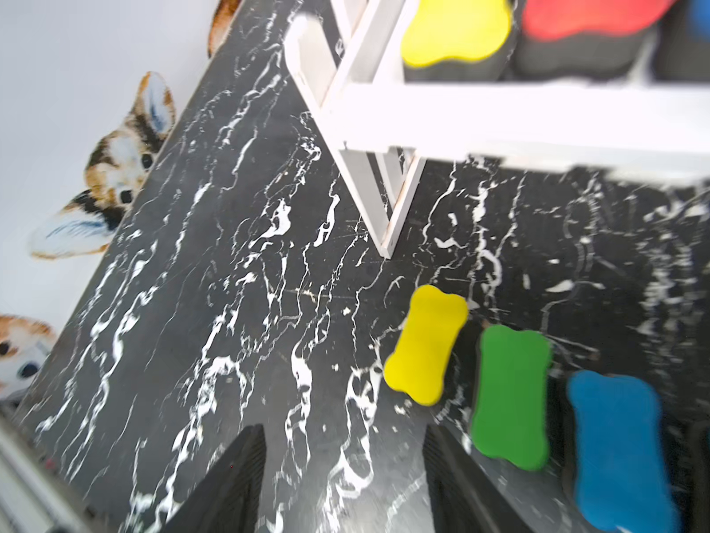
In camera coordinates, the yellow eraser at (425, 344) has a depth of 8.1 in.
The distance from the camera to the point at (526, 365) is 7.2 in.
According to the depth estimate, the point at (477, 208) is 9.8 in from the camera.
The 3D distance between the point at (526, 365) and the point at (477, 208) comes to 4.7 in.
